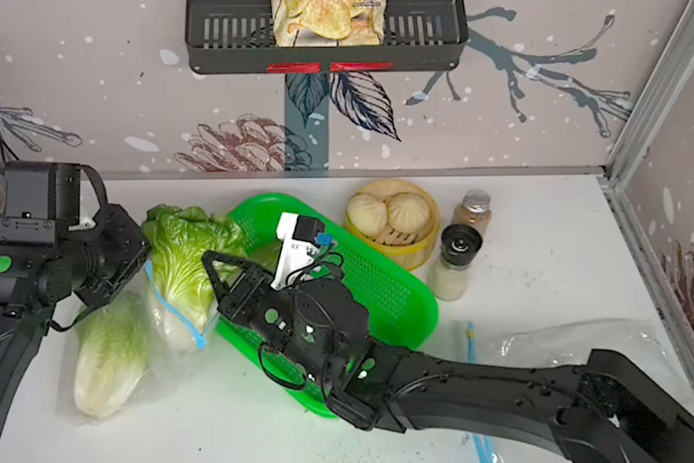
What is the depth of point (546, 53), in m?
1.115
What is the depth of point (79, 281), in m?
0.608
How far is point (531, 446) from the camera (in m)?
0.529
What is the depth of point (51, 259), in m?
0.531
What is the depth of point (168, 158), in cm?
126.1
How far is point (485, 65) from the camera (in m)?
1.125
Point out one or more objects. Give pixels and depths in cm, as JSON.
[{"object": "black lid spice shaker", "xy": [461, 241], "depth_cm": 98.4}, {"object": "black hanging wire basket", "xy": [229, 22], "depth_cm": 96.6}, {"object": "brown spice shaker", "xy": [475, 210], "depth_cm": 104.0}]
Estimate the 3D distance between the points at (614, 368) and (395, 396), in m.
0.189
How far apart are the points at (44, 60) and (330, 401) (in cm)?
79.9
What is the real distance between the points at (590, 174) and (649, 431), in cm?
86.4
